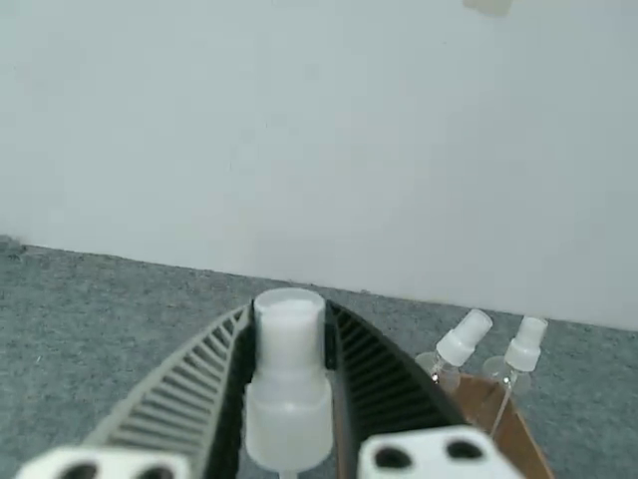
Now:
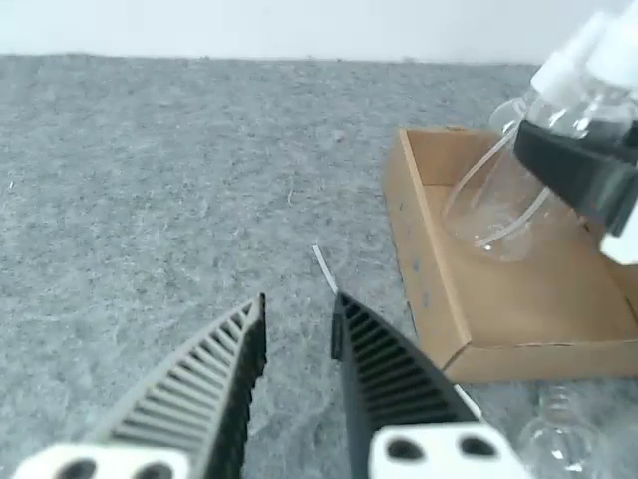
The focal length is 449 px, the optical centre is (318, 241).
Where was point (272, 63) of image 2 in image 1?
[260, 281]
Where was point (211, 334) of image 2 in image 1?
on the gripper
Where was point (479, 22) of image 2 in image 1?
[418, 273]
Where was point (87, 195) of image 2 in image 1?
[97, 375]
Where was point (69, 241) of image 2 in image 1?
[76, 414]
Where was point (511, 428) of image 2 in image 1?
out of view
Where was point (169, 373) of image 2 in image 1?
on the gripper
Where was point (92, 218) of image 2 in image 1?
[97, 396]
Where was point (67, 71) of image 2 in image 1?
[101, 269]
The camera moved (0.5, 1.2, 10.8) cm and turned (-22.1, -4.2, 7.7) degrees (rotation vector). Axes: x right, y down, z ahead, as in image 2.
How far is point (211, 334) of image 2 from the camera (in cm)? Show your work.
In image 1: it moves with the camera, so can't triangulate
Estimated depth: about 11.1 cm
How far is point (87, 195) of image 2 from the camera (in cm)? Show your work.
In image 1: (97, 375)
Lens distortion: small
Corrected for the turn = (97, 375) rotated by (22.1, 4.2, -7.7) degrees = (153, 221)
Parallax in x = 153 - 87 = 66 px
Pixels from centre = 153 - 318 = -165 px
Depth = (focal length * move right - pixels from centre * move ahead) / parallax = (449 * 0.5 - (-165) * 10.8) / 66 = (224.5 - (-1782)) / 66 = 2006.5 / 66 = 30.4 cm
